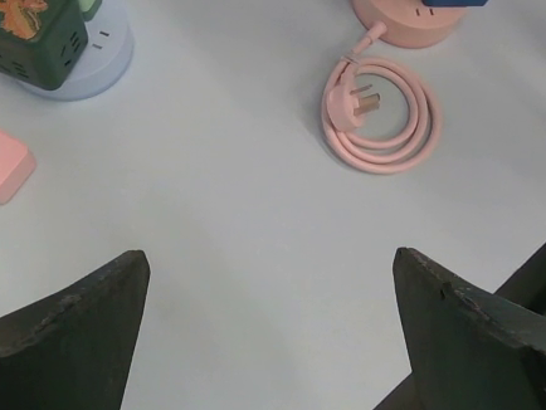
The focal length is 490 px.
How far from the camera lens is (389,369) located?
1.160 feet

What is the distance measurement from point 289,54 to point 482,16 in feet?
0.639

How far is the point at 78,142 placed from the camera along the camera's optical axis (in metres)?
0.377

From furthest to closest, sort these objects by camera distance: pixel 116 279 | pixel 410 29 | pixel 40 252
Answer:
pixel 410 29
pixel 40 252
pixel 116 279

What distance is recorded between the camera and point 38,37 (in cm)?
30.4

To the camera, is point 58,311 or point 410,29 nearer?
point 58,311

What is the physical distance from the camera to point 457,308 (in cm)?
9.8

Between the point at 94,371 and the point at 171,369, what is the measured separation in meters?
0.243

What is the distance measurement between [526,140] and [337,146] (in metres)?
0.173

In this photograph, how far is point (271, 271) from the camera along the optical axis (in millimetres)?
365

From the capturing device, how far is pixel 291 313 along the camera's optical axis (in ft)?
1.171

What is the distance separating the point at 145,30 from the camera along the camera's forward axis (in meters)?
0.415

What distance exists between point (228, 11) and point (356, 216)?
0.212 m

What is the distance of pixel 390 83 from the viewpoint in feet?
1.401

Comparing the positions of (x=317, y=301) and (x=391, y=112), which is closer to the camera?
(x=317, y=301)

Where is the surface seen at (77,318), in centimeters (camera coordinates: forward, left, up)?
(9.8, 3.9, -2.3)

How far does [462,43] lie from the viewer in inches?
17.72

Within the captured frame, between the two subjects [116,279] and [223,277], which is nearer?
[116,279]

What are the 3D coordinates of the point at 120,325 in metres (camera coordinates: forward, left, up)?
(0.124, 0.039, -0.030)

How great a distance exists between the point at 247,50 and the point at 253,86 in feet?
0.114

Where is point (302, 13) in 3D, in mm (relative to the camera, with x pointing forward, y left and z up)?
(439, -27, 172)

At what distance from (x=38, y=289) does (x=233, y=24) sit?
266 mm

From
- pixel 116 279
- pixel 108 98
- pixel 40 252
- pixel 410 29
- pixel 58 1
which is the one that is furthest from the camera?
pixel 410 29
